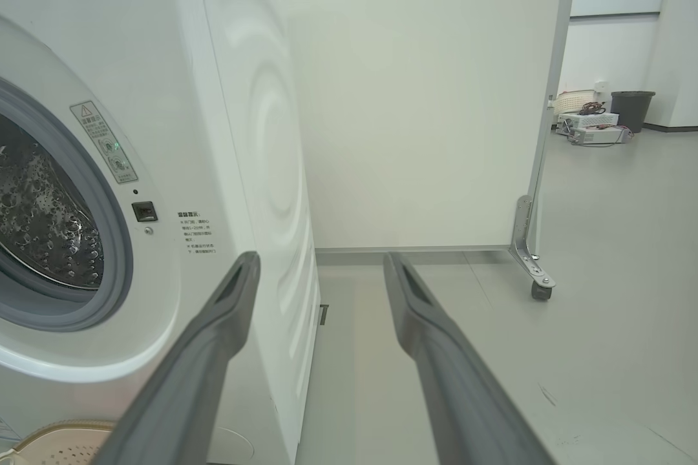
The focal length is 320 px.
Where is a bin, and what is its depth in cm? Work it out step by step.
Position in the image: (632, 107)
Opposite edges: (611, 109), (646, 112)
Span in pixels = sqrt((646 - 611)**2 + (112 - 109)**2) = 35 px
Actual span ~ 30.0 cm
Distance from the camera = focal length * actual span / span in pixels = 320 * 30.0 / 35 = 274.3 cm
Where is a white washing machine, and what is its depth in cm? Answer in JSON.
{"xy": [258, 129], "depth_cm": 40.4}
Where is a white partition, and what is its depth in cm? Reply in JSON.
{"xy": [413, 117], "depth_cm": 83.6}
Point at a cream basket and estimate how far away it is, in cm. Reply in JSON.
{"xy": [57, 432], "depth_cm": 49.4}
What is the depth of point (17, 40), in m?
0.268
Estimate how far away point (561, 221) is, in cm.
123.5
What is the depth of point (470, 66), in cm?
76.4
